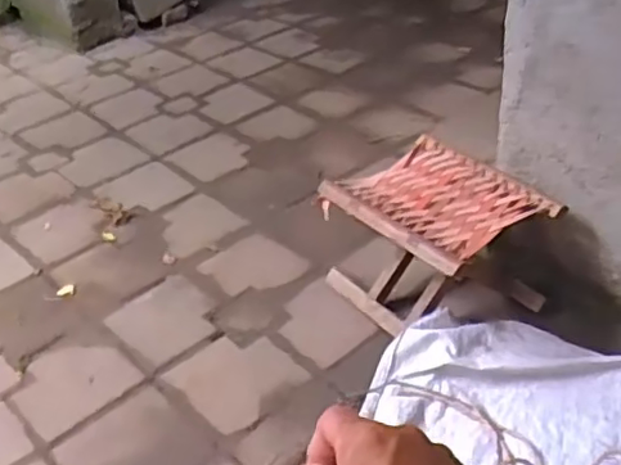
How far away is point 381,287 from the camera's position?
1.369 m

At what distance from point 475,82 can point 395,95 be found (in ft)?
0.776

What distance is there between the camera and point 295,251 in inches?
60.27

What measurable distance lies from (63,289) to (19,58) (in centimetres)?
145.2

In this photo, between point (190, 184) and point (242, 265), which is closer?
point (242, 265)

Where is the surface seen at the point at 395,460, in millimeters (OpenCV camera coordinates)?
(40, 109, 350)

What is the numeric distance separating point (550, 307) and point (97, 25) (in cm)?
186.8

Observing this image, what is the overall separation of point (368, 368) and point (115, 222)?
29.01 inches

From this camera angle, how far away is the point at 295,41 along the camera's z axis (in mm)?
2577

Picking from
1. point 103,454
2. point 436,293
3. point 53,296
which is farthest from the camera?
point 53,296

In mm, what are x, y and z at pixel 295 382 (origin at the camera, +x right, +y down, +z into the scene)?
(-26, 255, 1250)

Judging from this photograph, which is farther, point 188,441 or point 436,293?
point 436,293

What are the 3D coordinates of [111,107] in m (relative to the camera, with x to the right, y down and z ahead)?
(-0.593, -0.373, 2.189)

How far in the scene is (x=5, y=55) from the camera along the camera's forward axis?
2681mm

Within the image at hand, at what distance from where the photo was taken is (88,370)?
129.4 cm

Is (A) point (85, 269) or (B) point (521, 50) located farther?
(A) point (85, 269)

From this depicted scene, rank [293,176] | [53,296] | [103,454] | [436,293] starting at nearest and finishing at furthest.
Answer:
[103,454]
[436,293]
[53,296]
[293,176]

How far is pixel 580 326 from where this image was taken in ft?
4.494

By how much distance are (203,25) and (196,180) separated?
3.789 feet

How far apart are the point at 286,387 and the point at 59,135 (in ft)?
3.803

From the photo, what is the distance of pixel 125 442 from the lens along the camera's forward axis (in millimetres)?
1165

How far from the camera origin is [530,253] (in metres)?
1.415

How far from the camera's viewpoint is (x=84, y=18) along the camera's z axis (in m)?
2.502
